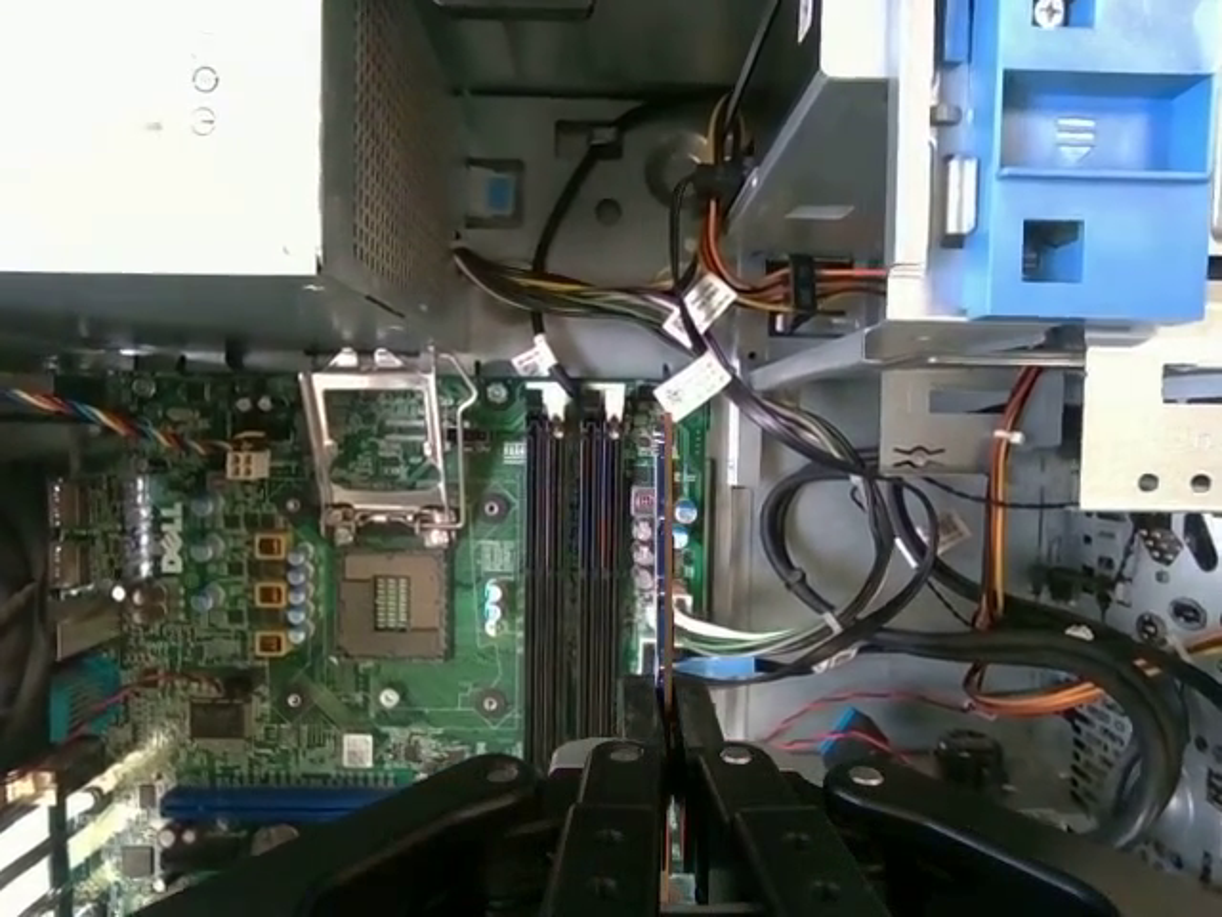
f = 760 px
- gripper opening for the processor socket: 4.1 cm
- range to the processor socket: 28.7 cm
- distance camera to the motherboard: 28.8 cm
